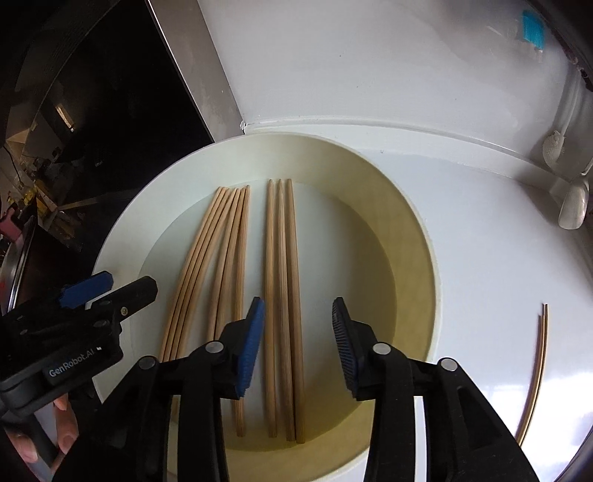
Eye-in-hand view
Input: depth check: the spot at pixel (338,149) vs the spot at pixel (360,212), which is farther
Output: The spot at pixel (360,212)
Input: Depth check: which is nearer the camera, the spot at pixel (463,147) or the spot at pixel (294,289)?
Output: The spot at pixel (294,289)
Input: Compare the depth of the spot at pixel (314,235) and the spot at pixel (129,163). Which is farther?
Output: The spot at pixel (129,163)
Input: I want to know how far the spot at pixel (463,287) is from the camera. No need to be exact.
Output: About 7 in
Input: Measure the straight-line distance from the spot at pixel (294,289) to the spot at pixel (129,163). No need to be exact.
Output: About 13 in
